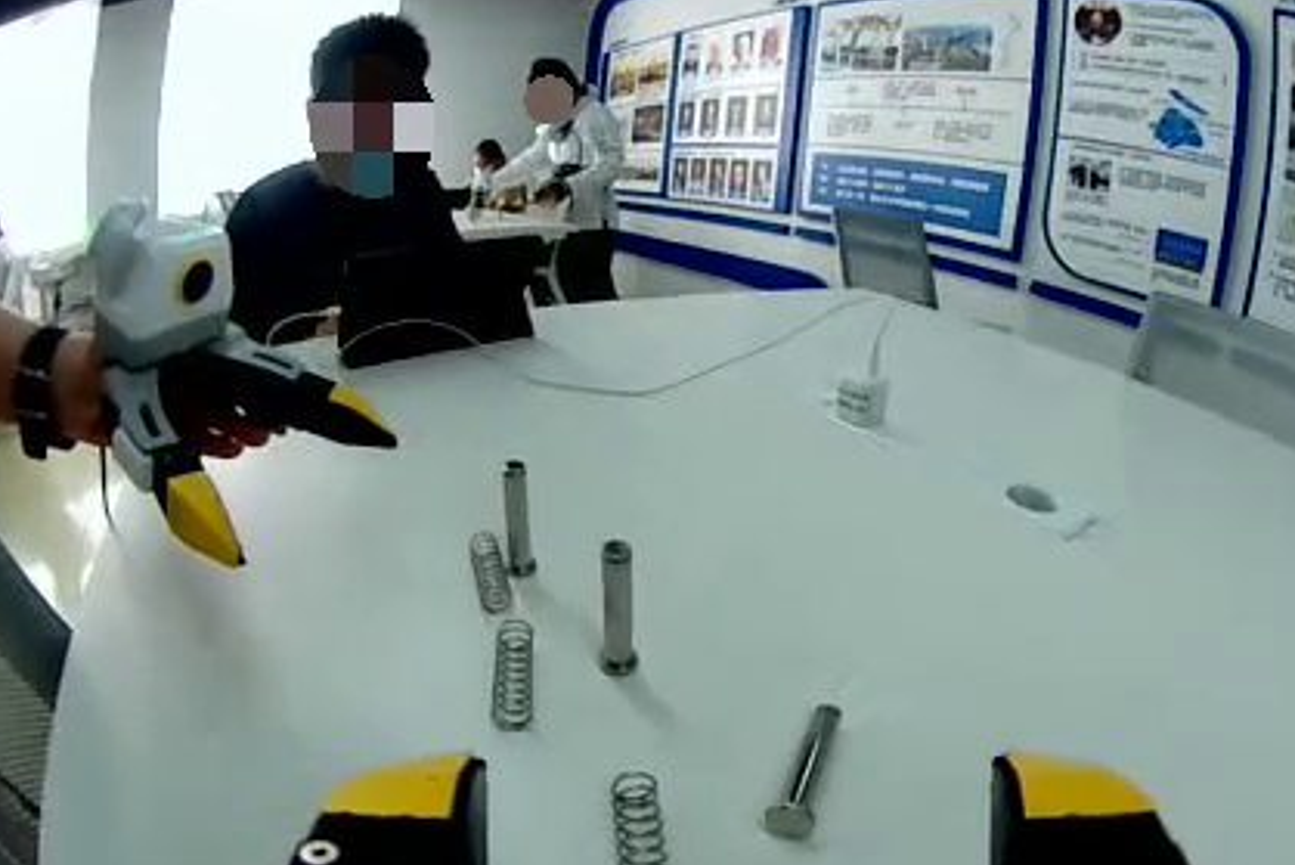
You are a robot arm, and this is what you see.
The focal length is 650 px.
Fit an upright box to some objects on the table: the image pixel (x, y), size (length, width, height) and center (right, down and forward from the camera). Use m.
1. metal pin: [794, 820], [0.054, 0.015, 0.015], [0.052, 0.117, 0.200] m

